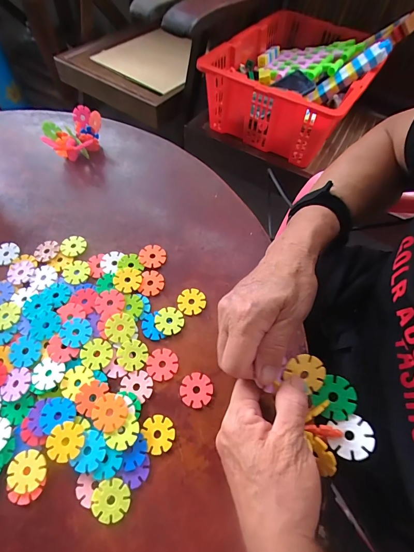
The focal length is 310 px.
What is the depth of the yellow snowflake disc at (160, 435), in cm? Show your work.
Opposite edges: (158, 414), (158, 455)
True size ≈ 3.8 cm
Apparent size = 455 − 414 = 41 px
Distance from the camera = focal length × true size ÷ apparent size = 310 × 3.8 ÷ 41 = 28.7 cm
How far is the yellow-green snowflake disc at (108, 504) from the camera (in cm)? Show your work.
Opposite edges: (113, 477), (113, 523)
True size ≈ 3.9 cm
Apparent size = 523 − 477 = 46 px
Distance from the camera = focal length × true size ÷ apparent size = 310 × 3.9 ÷ 46 = 26.3 cm
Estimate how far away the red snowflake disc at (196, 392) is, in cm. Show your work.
Opposite edges: (196, 372), (196, 409)
True size ≈ 3.6 cm
Apparent size = 409 − 372 = 37 px
Distance from the camera = focal length × true size ÷ apparent size = 310 × 3.6 ÷ 37 = 30.2 cm
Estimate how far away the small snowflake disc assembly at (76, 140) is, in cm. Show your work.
Opposite edges: (41, 127), (101, 127)
True size ≈ 8.8 cm
Apparent size = 101 − 41 = 60 px
Distance from the camera = focal length × true size ÷ apparent size = 310 × 8.8 ÷ 60 = 45.5 cm
